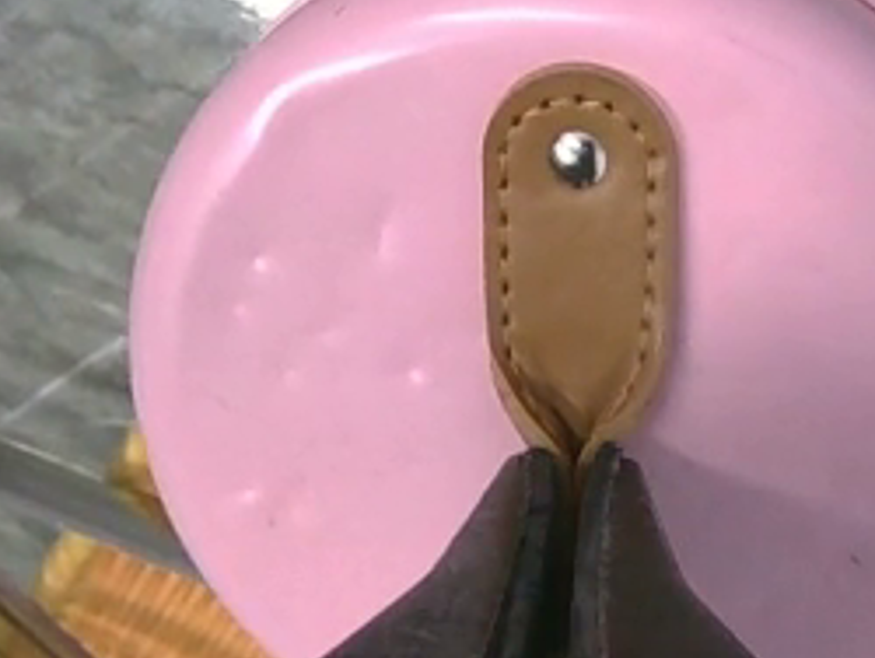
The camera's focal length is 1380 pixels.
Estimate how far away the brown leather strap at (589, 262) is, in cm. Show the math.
Physical size ≈ 1.9 cm
Edges: (488, 262), (673, 262)
Size in pixels = 673 - 488 = 185 px
Depth = focal length * physical size / size in pixels = 1380 * 1.9 / 185 = 14.2 cm
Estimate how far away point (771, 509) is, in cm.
14.9
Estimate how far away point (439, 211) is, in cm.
14.4
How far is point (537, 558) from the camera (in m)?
0.111
